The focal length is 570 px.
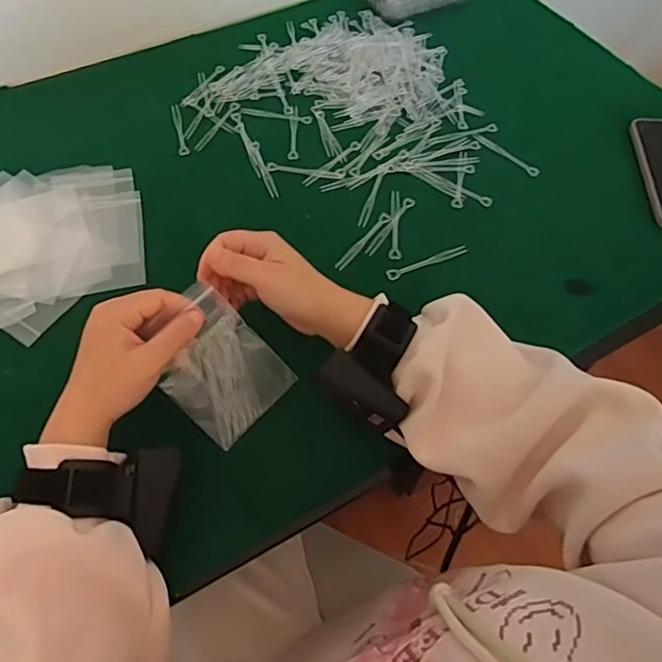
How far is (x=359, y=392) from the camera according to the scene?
43.0cm

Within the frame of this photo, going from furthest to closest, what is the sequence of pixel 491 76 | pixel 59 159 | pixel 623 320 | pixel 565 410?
pixel 491 76 → pixel 59 159 → pixel 623 320 → pixel 565 410

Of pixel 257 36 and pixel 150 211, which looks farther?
pixel 257 36

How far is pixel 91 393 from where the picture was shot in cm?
40.1

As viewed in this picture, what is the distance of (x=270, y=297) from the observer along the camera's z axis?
437 millimetres

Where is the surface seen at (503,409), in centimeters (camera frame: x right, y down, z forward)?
(12.5, 5.5, 42.9)

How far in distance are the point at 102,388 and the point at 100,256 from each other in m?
0.191

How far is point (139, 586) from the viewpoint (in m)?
0.382

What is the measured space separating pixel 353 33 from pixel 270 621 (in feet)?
2.219

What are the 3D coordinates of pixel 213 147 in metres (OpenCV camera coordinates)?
(-0.132, -0.206, 0.620)

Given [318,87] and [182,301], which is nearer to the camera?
[182,301]

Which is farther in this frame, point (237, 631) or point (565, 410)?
point (237, 631)

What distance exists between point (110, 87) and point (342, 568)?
2.029 ft

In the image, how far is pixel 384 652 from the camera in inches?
13.62

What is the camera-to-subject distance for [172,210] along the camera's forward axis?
22.68 inches

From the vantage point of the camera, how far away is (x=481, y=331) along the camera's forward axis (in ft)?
1.497

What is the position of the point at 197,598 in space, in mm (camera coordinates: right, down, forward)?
(-123, 243, 559)

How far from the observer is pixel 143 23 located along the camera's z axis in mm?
677

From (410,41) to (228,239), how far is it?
16.73 inches

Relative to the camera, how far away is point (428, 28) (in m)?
0.727

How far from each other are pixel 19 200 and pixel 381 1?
19.60 inches

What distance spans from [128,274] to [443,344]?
300mm

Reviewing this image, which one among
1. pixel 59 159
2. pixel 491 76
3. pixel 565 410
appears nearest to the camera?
pixel 565 410
